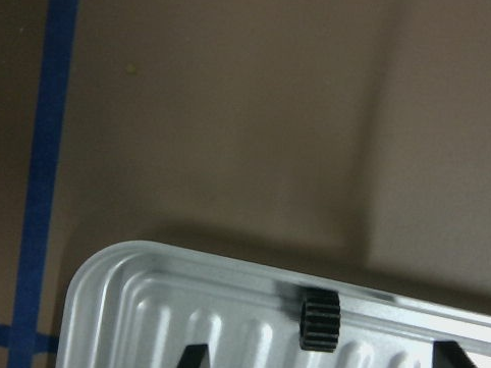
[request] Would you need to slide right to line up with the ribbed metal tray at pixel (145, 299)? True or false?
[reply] False
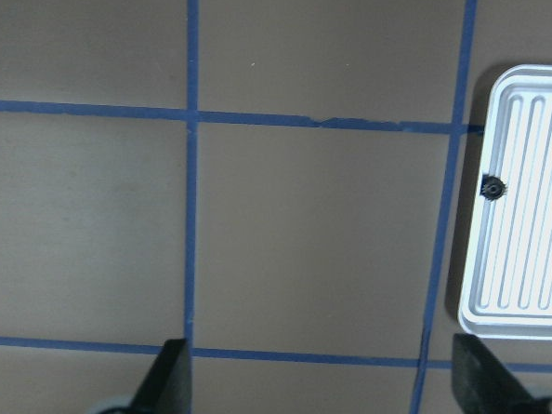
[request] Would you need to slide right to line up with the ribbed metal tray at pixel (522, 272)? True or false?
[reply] True
